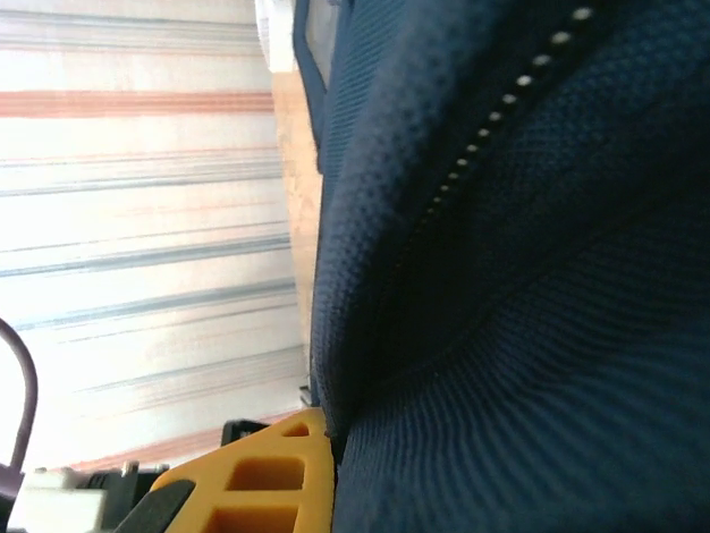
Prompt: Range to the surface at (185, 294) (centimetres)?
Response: 67.9

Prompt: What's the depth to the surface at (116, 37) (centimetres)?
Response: 61.7

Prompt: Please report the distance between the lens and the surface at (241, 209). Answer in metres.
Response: 0.701

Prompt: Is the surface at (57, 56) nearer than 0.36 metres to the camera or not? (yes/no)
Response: No

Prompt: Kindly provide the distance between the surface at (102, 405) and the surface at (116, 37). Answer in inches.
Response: 20.7

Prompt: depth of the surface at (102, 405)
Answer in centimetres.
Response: 64.6

